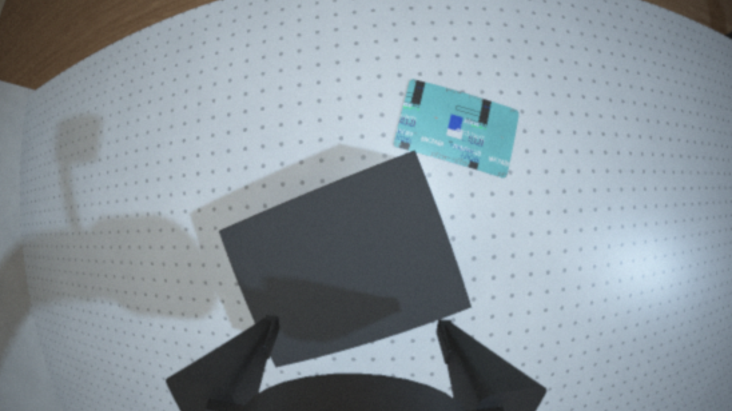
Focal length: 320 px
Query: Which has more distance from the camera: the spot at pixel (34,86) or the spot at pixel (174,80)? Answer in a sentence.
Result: The spot at pixel (34,86) is further.
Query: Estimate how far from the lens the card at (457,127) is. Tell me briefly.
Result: Depth: 22.1 centimetres.
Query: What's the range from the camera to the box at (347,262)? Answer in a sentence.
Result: I'd estimate 18.6 centimetres.
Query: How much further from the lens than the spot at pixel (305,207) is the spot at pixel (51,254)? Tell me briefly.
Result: Roughly 7.5 centimetres farther from the camera.
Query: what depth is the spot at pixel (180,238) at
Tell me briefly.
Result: Around 24.2 centimetres.
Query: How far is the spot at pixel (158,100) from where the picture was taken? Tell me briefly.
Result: Close to 24.4 centimetres.
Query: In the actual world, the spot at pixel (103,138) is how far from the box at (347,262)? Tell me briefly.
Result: Looks like 29.0 centimetres.
